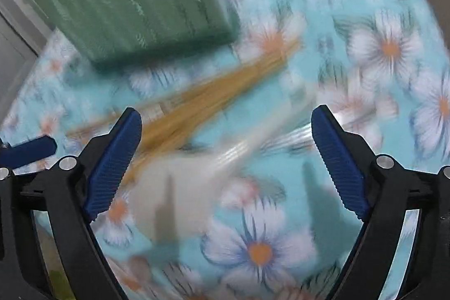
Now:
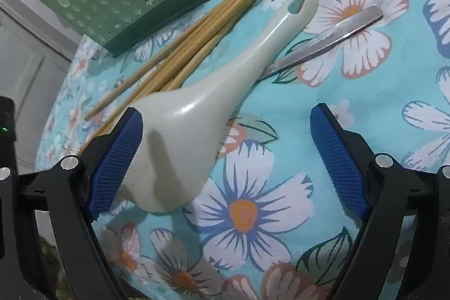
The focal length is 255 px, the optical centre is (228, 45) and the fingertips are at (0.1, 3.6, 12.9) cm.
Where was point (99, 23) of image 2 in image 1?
[94, 40]
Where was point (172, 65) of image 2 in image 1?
[185, 115]
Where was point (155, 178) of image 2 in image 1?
[172, 218]
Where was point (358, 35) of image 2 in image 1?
[359, 128]
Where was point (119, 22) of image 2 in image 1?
[116, 47]
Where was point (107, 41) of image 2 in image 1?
[96, 58]
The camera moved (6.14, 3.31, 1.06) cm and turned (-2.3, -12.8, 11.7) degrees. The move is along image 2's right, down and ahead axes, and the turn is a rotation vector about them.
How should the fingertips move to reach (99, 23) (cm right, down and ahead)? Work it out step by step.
Match in image 1: (94, 40)
Lens distortion: large, but it has little effect on this depth
Without the rotation = (94, 40) rotated by (2.3, 12.8, -11.7) degrees = (160, 50)
Parallax in x = 160 - 99 = 61 px
Pixels from centre = 160 - 228 = -68 px
Depth = (focal length · move right - pixels from centre · move ahead) / parallax = (255 · 6.14 - (-68) · 1.06) / 61 = (1565.7 - (-72.08)) / 61 = 1637.78 / 61 = 26.8 cm
Right of the camera ≈ -14.9 cm
Down from the camera ≈ -2.6 cm
Offset = (right, down, depth) - fingertips = (-14.9, -2.6, 26.8) - (0.1, 3.6, 12.9) = (-15.0, -6.2, 13.9) cm
Would closing now pinch that exact spot? no
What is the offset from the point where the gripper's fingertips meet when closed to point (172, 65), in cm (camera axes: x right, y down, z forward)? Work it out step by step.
Match in image 1: (185, 115)
Lens distortion: small
Without the rotation = (185, 115) rotated by (2.3, 12.8, -11.7) degrees = (256, 105)
Parallax in x = 256 - 172 = 84 px
Pixels from centre = 256 - 228 = 28 px
Depth = (focal length · move right - pixels from centre · move ahead) / parallax = (255 · 6.14 - 28 · 1.06) / 84 = (1565.7 - 29.68) / 84 = 1536.02 / 84 = 18.3 cm
Right of the camera = (x - centre x) · depth / focal length = (172 - 228) · 18.3 / 255 = -4.0 cm
Down from the camera = (y - centre y) · depth / focal length = (65 - 45) · 18.3 / 255 = 1.4 cm
Offset = (right, down, depth) - fingertips = (-4.0, 1.4, 18.3) - (0.1, 3.6, 12.9) = (-4.1, -2.2, 5.4) cm
Would closing now pinch that exact spot? no
